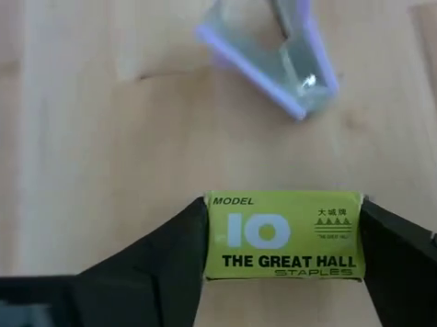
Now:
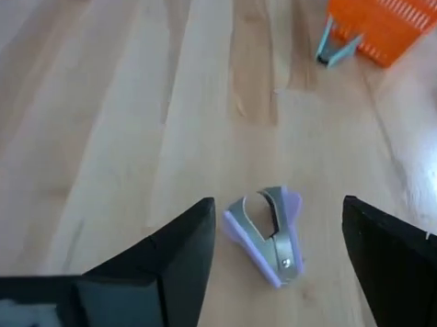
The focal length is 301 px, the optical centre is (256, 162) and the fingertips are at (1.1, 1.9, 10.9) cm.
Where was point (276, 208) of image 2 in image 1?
[279, 2]
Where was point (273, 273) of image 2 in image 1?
[291, 99]
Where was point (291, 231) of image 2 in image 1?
[309, 34]
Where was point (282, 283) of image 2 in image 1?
[310, 110]
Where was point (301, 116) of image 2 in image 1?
out of view
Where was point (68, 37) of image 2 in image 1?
out of view
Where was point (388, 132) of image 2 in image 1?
out of view
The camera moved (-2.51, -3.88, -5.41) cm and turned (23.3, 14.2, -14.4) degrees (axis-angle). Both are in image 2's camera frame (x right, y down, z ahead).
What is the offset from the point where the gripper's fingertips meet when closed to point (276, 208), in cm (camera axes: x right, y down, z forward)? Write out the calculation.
Same point in image 1: (279, 2)
Lens distortion: small
Without the rotation = (279, 2) rotated by (-23.3, -14.2, 14.4) degrees = (226, 137)
Shift in y = 137 − 208 = -71 px
Pixels from centre = 137 − 162 = -25 px
Depth = (focal length × move down − pixels from centre × move ahead) ÷ shift = (301 × (-3.88) − (-25) × (-5.41)) ÷ (-71) = (-1167.88 − 135.25) ÷ (-71) = -1303.13 ÷ (-71) = 18.4 cm
Right of the camera = (x − centre x) × depth ÷ focal length = (276 − 256) × 18.4 ÷ 301 = 1.2 cm
Down from the camera = (y − centre y) × depth ÷ focal length = (208 − 162) × 18.4 ÷ 301 = 2.8 cm
From the fingertips = (right, down, depth) − fingertips = (1.2, 2.8, 18.4) − (1.1, 1.9, 10.9) = (0.1, 0.9, 7.5) cm
Between the fingers? no
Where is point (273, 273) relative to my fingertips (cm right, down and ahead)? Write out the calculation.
Same point in image 1: (291, 99)
Lens distortion: small
Without the rotation = (291, 99) rotated by (-23.3, -14.2, 14.4) degrees = (215, 224)
Shift in x = 215 − 273 = -58 px
Pixels from centre = 215 − 256 = -41 px
Depth = (focal length × move right − pixels from centre × move ahead) ÷ shift = (301 × (-2.51) − (-41) × (-5.41)) ÷ (-58) = (-755.51 − 221.81) ÷ (-58) = -977.32 ÷ (-58) = 16.9 cm
Right of the camera = (x − centre x) × depth ÷ focal length = (273 − 256) × 16.9 ÷ 301 = 1.0 cm
Down from the camera = (y − centre y) × depth ÷ focal length = (273 − 162) × 16.9 ÷ 301 = 6.2 cm
From the fingertips = (right, down, depth) − fingertips = (1.0, 6.2, 16.9) − (1.1, 1.9, 10.9) = (-0.1, 4.3, 6.0) cm
Between the fingers? no
